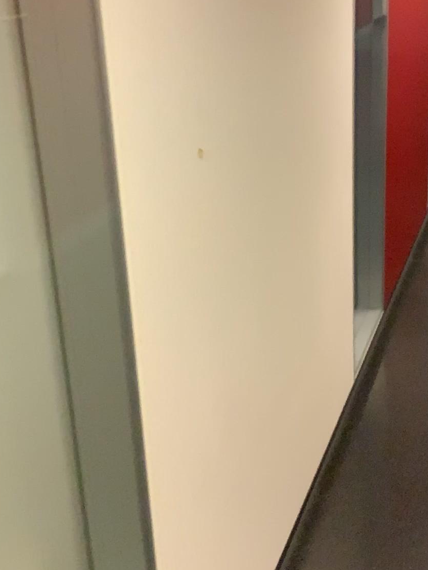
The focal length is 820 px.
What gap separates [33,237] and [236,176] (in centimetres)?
47

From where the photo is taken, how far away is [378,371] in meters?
2.62

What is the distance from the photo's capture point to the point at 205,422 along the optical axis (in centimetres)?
134

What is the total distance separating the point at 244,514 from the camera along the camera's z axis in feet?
5.13

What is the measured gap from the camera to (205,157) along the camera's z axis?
4.01 ft

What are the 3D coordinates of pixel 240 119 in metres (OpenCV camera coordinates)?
(0.04, -0.28, 1.36)

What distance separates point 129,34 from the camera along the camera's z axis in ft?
3.11

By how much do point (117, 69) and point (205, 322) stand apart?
484mm

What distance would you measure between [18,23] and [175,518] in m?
0.76

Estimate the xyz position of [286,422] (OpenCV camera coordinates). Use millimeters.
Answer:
(154, 289, 1789)

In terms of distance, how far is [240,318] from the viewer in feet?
4.77

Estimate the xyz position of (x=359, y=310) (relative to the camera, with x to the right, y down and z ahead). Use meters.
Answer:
(0.43, 0.07, 2.45)

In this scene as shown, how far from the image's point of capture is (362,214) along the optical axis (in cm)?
238

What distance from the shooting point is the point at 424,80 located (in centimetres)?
301

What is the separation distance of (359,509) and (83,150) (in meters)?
1.40

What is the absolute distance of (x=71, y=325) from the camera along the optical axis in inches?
42.2
